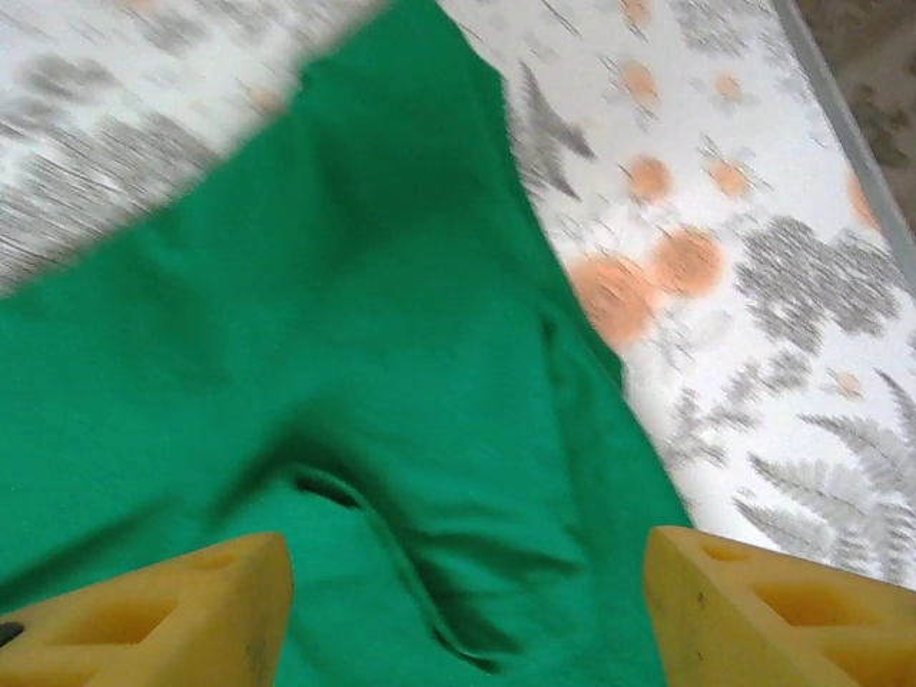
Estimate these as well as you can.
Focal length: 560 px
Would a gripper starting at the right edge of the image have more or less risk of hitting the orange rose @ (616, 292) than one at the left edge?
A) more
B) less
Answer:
A
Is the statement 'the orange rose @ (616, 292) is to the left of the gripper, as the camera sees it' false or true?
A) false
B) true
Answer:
A
